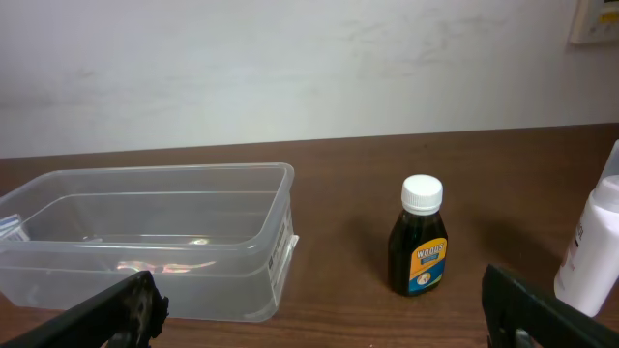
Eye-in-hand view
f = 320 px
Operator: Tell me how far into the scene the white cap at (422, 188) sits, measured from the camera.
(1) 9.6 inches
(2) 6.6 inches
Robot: (1) 9.6 inches
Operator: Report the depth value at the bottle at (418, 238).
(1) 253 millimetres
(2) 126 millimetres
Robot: (1) 253 millimetres
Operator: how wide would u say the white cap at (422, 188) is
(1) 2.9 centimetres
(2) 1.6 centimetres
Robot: (1) 2.9 centimetres
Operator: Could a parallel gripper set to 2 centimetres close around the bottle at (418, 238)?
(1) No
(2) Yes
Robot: (1) No
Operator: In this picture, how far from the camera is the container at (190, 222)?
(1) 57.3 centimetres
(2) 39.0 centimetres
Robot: (2) 39.0 centimetres
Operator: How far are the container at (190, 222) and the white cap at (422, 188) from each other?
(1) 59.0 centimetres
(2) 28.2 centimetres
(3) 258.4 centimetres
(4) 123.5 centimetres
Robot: (2) 28.2 centimetres
